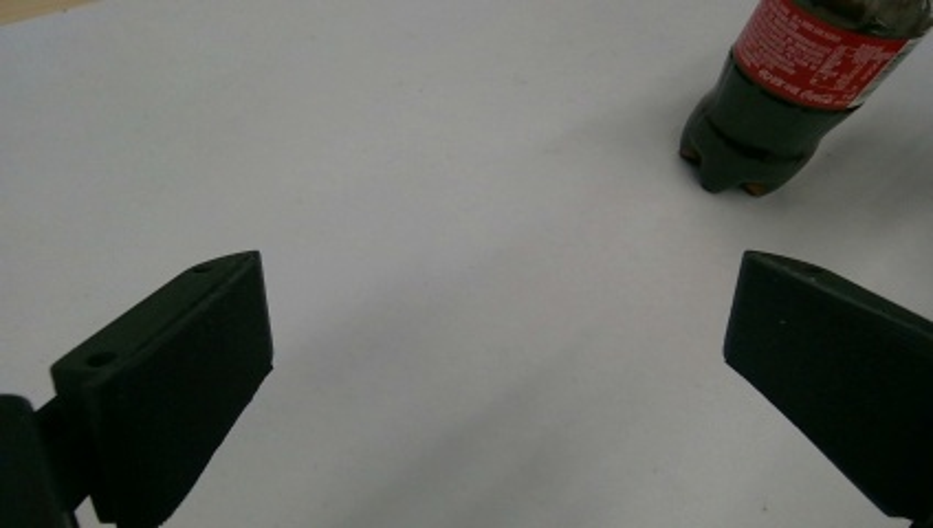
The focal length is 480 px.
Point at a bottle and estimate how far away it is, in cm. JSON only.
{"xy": [817, 49], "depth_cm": 20.1}
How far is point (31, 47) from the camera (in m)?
0.285
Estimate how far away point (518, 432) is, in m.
0.185
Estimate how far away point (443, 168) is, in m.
0.256
